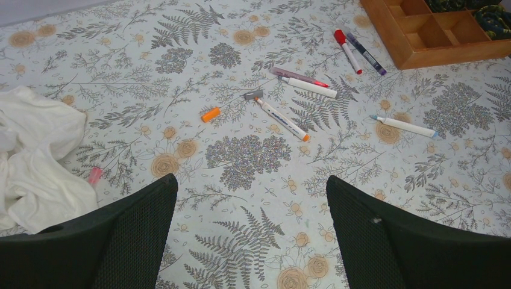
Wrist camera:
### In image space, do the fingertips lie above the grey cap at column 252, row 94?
No.

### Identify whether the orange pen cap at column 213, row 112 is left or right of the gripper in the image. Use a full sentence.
Horizontally, the orange pen cap at column 213, row 112 is offset from the gripper to the left.

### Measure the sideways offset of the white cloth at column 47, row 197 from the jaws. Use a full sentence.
The sideways correction needed to align the end effector with the white cloth is 24.7 cm left.

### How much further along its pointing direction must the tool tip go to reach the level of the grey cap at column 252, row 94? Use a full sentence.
In the pointing direction, the distance still to close between the jaws and the grey cap at column 252, row 94 is 26.9 cm.

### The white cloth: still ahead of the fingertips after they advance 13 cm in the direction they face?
no

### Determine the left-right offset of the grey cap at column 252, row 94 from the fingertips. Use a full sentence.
The left/right gap between the gripper fingers and the grey cap at column 252, row 94 measures 0.5 cm left.

